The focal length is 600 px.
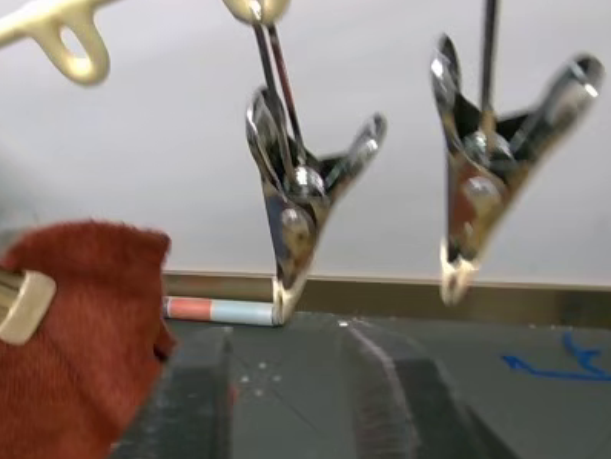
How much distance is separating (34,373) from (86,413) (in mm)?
22

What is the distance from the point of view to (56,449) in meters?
0.192

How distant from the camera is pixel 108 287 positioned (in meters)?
0.188

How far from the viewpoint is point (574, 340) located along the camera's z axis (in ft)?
3.647

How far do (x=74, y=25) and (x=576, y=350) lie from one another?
1128 millimetres

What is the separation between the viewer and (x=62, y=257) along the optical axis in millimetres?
180

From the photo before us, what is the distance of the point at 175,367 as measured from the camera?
0.079 m

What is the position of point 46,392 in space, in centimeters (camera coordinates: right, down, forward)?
(-8.5, 5.3, 18.5)

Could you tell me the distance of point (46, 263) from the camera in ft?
0.585

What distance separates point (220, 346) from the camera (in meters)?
0.085

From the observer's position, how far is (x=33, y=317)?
0.177 metres

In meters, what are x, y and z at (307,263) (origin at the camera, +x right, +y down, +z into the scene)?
(0.000, 0.009, 0.165)

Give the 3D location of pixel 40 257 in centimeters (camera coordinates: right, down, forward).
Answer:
(-8.2, 0.8, 17.7)

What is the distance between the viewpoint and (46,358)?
183mm
